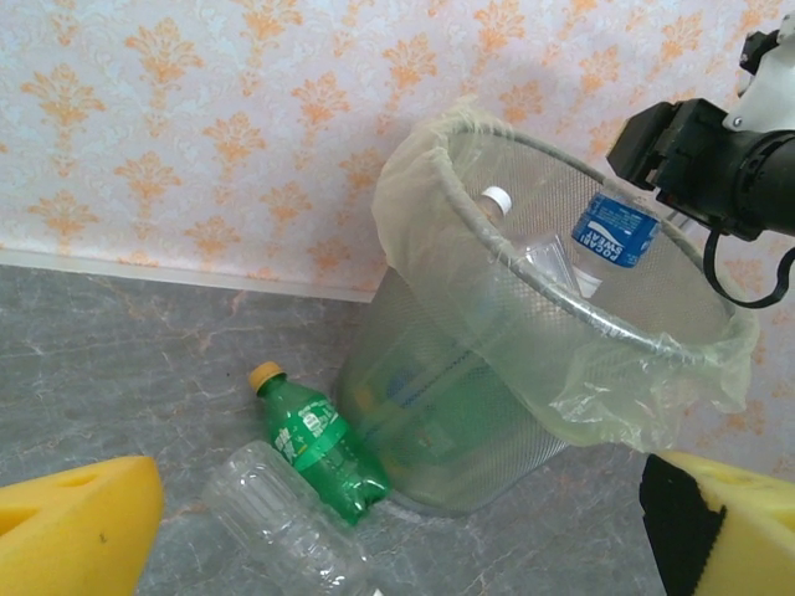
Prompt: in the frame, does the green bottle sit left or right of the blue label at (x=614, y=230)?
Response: Left

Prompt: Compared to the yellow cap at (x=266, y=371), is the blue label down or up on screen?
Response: Up

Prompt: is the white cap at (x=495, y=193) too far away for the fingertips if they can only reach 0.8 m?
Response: Nope

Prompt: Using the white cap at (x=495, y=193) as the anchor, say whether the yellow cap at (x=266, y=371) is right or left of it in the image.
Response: Left

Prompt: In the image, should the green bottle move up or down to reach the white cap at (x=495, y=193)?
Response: Up

